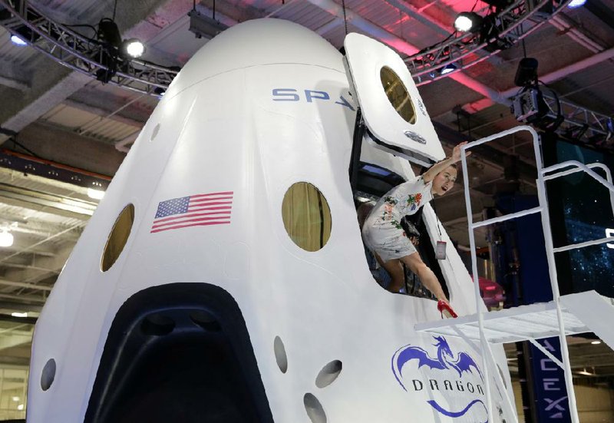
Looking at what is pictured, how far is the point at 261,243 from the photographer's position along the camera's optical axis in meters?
4.39

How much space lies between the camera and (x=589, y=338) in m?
16.4

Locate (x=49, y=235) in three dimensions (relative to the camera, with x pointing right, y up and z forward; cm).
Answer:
(-679, -63, 1767)

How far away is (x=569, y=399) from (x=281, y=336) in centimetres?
168

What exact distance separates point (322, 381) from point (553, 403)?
10.9 m

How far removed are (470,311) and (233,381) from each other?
2.09 m

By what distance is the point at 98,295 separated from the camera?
458cm

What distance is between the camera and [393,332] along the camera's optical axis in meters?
4.46

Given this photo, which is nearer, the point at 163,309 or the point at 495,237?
the point at 163,309

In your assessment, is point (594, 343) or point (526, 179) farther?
point (594, 343)

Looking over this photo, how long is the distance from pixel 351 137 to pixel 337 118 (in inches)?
7.7

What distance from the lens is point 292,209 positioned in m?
4.71

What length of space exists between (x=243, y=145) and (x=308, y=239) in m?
0.90

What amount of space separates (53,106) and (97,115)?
1.77m

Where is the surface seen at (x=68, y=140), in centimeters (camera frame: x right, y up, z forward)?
(-502, 149, 1410)

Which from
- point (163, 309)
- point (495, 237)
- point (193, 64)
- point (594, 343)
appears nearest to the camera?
point (163, 309)

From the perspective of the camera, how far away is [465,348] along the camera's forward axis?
491 cm

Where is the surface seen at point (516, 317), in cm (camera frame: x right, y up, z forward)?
(132, -67, 421)

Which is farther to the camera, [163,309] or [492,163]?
[492,163]

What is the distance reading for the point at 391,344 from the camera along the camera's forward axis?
14.4ft

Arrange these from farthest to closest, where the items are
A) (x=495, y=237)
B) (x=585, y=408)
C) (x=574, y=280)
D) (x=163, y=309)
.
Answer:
(x=585, y=408)
(x=495, y=237)
(x=574, y=280)
(x=163, y=309)

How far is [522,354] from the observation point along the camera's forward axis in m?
14.1

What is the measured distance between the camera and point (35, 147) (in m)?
13.6
